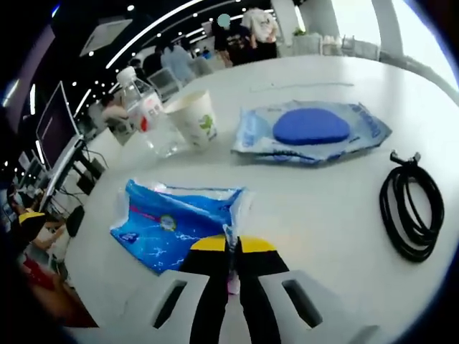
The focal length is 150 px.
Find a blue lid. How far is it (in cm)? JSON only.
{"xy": [312, 130], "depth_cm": 16.9}
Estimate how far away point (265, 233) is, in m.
0.119
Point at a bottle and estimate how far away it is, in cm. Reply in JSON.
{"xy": [147, 115], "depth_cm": 19.9}
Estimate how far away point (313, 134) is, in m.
0.166
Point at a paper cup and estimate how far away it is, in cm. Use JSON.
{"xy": [192, 118], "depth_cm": 18.8}
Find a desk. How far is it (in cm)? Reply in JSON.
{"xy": [344, 236], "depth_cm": 9.0}
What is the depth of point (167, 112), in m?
0.182
